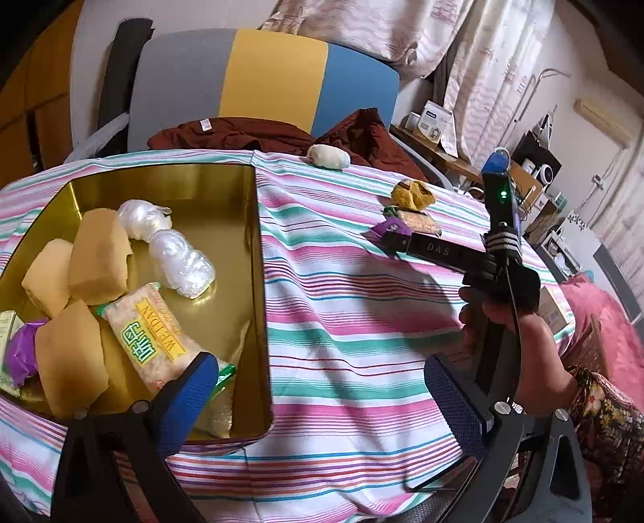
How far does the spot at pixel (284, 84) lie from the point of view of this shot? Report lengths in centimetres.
70.6 centimetres
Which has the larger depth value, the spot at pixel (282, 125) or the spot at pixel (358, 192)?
the spot at pixel (282, 125)
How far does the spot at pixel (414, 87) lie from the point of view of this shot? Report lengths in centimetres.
104.9 centimetres
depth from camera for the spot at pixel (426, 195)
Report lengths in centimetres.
37.5 centimetres
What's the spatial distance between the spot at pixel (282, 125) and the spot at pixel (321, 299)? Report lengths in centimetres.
84.1 centimetres
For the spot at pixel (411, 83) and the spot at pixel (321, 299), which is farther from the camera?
the spot at pixel (411, 83)
